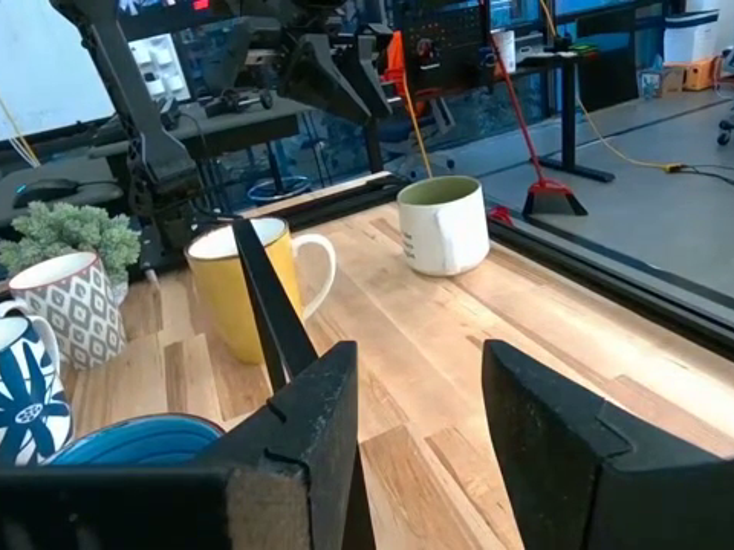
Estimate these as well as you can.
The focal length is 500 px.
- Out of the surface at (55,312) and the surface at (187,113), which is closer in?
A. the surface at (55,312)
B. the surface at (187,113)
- A
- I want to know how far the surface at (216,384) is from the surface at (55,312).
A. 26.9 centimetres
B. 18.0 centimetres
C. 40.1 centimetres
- B
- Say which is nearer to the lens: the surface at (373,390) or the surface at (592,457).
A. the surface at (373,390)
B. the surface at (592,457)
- B
